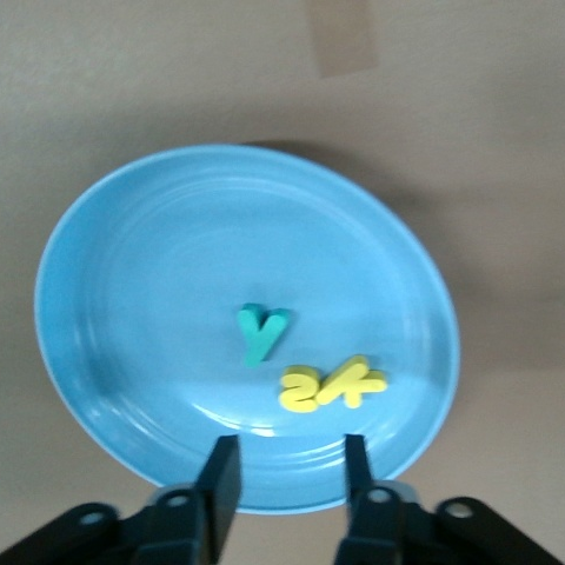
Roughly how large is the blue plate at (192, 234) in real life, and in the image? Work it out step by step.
Physical size ~ 19.2 cm
Edges: (41, 263), (453, 390)
Size in pixels = sqrt((453 - 41)**2 + (390 - 263)**2) = 431 px
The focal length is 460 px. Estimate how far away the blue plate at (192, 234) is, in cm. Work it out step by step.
Depth = focal length * physical size / size in pixels = 460 * 19.2 / 431 = 20.5 cm
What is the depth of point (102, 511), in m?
0.110
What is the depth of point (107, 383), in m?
0.239
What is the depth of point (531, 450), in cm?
24.7
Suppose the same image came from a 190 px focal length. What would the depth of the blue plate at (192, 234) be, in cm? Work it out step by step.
Depth = focal length * physical size / size in pixels = 190 * 19.2 / 431 = 8.5 cm
